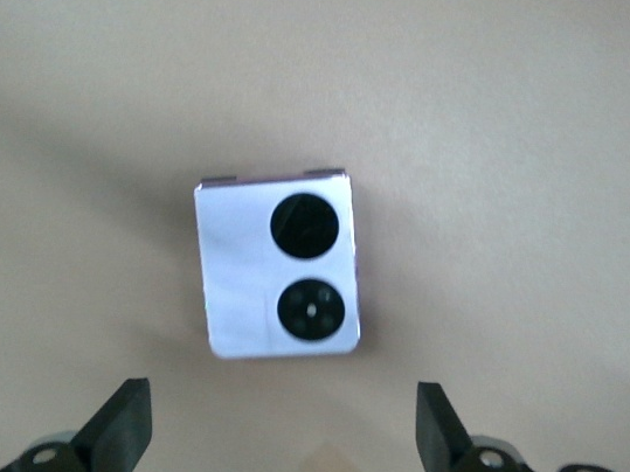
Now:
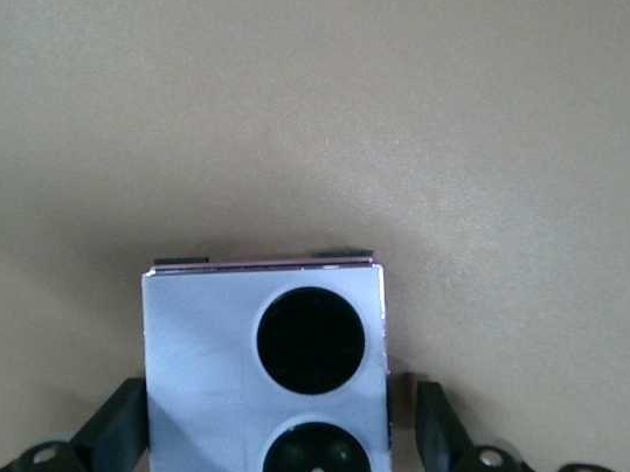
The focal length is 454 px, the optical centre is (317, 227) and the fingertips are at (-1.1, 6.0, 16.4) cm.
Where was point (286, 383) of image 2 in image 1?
[289, 253]
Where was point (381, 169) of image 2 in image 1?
[351, 113]
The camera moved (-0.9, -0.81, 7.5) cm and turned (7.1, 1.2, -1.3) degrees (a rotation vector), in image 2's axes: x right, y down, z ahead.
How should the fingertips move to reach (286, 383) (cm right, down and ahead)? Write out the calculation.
Match in image 1: (289, 253)
Lens distortion: small
With the camera's turn undone = (289, 253) rotated by (-7.1, -1.2, 1.3) degrees = (278, 309)
Shift in y = 309 - 383 = -74 px
Pixels from centre = 309 - 227 = 82 px
Depth = (focal length * move down - pixels from centre * move ahead) / shift = (454 * (-0.81) - 82 * 7.5) / (-74) = (-367.74 - 615) / (-74) = -982.74 / (-74) = 13.3 cm
Right of the camera = (x - centre x) * depth / focal length = (286 - 317) * 13.3 / 454 = -0.9 cm
Down from the camera = (y - centre y) * depth / focal length = (383 - 227) * 13.3 / 454 = 4.6 cm
From the fingertips = (right, down, depth) - fingertips = (-0.9, 4.6, 13.3) - (-1.1, 6.0, 16.4) = (0.2, -1.4, -3.1) cm
Between the fingers? maybe
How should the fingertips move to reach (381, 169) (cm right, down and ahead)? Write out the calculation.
Match in image 1: (351, 113)
Lens distortion: small
With the camera's turn undone = (351, 113) rotated by (-7.1, -1.2, 1.3) degrees = (343, 172)
Shift in x = 343 - 381 = -38 px
Pixels from centre = 343 - 317 = 26 px
Depth = (focal length * move right - pixels from centre * move ahead) / shift = (454 * (-0.9) - 26 * 7.5) / (-38) = (-408.6 - 195) / (-38) = -603.6 / (-38) = 15.9 cm
Right of the camera = (x - centre x) * depth / focal length = (381 - 317) * 15.9 / 454 = 2.2 cm
Down from the camera = (y - centre y) * depth / focal length = (169 - 227) * 15.9 / 454 = -2.0 cm
From the fingertips = (right, down, depth) - fingertips = (2.2, -2.0, 15.9) - (-1.1, 6.0, 16.4) = (3.3, -8.0, -0.5) cm
Between the fingers? no
